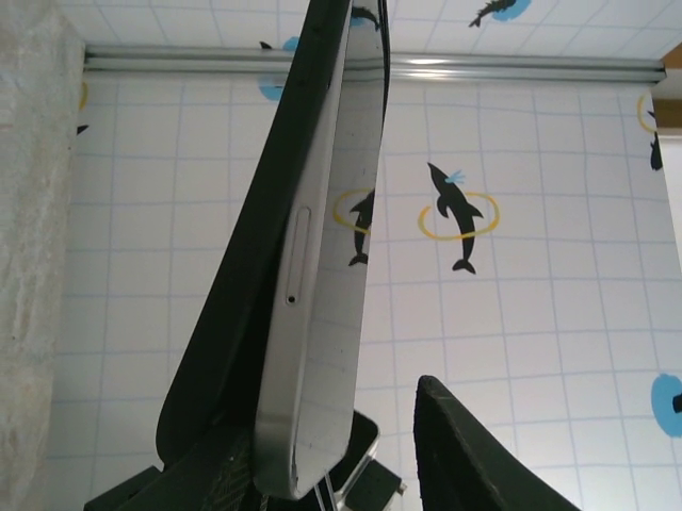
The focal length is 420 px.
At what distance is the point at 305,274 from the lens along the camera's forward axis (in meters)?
0.09

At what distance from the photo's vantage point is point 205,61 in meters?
0.64

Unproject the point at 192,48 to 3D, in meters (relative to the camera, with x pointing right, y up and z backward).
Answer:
(-0.229, 0.324, -0.641)

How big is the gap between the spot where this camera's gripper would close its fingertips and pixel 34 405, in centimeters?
51.7

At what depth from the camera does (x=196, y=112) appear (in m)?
0.66

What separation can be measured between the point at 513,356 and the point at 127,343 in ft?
1.87

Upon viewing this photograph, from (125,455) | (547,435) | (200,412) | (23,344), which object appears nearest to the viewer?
(200,412)

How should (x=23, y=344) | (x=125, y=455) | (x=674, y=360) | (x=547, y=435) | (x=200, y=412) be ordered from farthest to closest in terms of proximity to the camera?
(x=674, y=360) > (x=547, y=435) > (x=125, y=455) > (x=23, y=344) > (x=200, y=412)

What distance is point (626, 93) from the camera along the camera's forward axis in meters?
0.74

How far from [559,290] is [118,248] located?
681 millimetres

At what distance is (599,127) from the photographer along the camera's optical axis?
72.4cm

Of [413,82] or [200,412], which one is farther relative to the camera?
[413,82]

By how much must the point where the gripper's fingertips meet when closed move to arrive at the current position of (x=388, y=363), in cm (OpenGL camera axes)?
(7.0, -12.4, -52.2)

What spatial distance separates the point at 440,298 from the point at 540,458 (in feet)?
0.91

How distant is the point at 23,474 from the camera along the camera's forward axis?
443 millimetres

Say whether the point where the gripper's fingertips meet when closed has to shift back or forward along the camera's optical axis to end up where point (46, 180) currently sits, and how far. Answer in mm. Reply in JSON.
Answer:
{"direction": "forward", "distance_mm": 395}

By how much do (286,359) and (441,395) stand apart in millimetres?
31

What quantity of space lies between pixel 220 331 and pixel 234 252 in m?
0.02

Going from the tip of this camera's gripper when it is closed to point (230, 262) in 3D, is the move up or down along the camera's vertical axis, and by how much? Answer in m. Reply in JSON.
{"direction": "up", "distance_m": 0.032}

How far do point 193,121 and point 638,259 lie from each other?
76.0 centimetres

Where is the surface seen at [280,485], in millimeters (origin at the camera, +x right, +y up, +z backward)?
(-11, -43, -78)

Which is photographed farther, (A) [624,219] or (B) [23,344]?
(A) [624,219]

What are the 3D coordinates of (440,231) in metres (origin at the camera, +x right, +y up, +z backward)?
(0.160, 0.041, -0.662)

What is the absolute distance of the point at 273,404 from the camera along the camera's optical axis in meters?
0.08

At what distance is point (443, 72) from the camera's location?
688 millimetres

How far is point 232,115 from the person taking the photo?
26.03 inches
